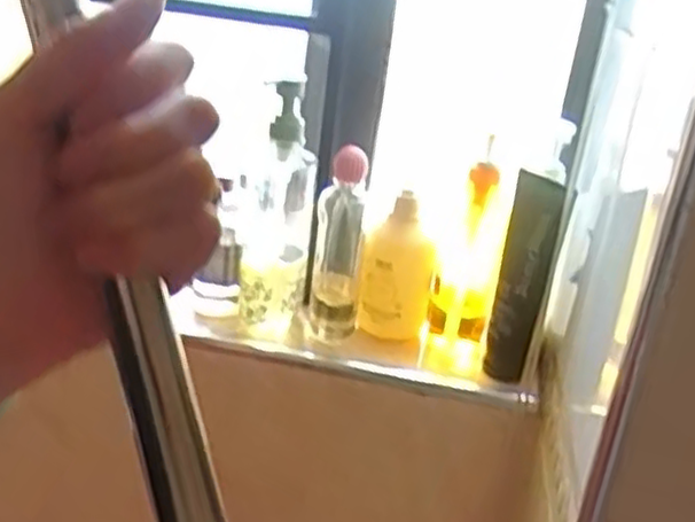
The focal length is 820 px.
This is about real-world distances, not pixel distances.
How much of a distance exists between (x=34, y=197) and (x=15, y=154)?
0.015 metres

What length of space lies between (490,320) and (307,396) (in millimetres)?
206

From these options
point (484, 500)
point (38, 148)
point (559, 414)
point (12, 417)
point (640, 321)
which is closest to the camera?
point (38, 148)

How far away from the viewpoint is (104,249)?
10.08 inches

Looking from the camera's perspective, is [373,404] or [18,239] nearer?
[18,239]

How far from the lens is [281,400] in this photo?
0.841 m

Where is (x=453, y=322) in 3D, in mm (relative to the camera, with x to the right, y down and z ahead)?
(115, 67, 895)

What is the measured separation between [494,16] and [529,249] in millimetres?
245

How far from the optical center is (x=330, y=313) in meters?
0.893

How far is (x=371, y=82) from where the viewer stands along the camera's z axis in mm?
826

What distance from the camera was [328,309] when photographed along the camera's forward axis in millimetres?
887

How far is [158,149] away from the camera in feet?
0.826

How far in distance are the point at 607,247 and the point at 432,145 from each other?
444 millimetres

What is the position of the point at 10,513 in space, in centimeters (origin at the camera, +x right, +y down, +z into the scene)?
(-43.3, 32.5, 106.2)

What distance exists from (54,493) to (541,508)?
0.611 metres

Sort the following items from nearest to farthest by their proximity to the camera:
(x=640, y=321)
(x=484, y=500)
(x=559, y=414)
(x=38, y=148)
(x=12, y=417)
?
(x=38, y=148)
(x=640, y=321)
(x=559, y=414)
(x=484, y=500)
(x=12, y=417)

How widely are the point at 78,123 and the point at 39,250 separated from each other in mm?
42

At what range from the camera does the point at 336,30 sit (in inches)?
32.02

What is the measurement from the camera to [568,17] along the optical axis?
683 mm

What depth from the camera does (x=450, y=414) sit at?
0.832 m

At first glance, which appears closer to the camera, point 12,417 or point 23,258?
point 23,258

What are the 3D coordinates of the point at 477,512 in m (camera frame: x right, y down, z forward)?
(0.135, 0.261, 0.861)

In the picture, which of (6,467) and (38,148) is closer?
(38,148)
